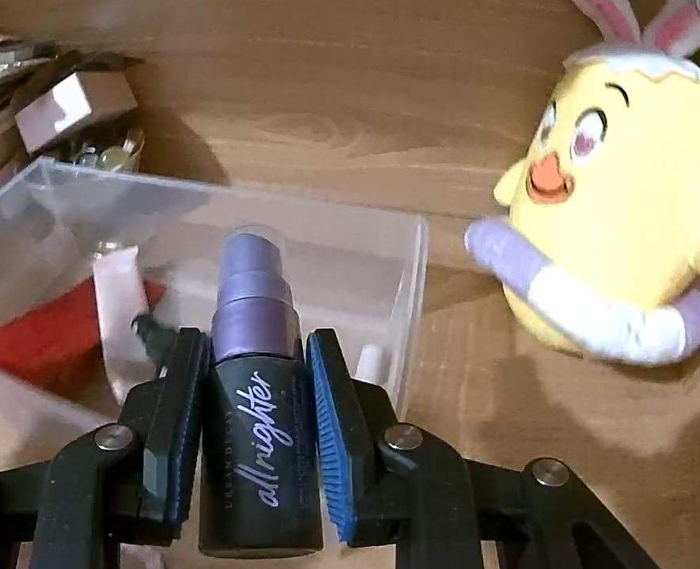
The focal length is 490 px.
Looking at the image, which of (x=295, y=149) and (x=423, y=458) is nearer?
(x=423, y=458)

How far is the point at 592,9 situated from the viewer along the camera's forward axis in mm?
246

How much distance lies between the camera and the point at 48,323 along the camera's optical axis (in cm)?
24.2

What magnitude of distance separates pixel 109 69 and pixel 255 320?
0.314 m

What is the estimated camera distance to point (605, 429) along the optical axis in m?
0.251

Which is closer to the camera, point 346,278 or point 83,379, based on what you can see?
point 83,379

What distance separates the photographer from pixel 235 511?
84 mm

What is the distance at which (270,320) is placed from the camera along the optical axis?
11.4cm

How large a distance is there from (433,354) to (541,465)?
0.215m

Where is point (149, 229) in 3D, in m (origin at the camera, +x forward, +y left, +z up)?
(0.294, 0.129, 0.035)

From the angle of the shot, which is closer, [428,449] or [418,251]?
[428,449]

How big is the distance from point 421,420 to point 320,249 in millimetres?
112

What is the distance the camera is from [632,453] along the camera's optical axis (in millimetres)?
237

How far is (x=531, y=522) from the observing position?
0.065 meters

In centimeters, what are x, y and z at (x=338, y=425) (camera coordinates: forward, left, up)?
(8.4, 0.1, -2.5)

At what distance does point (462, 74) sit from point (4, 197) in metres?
0.322

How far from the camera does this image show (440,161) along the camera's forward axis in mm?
365
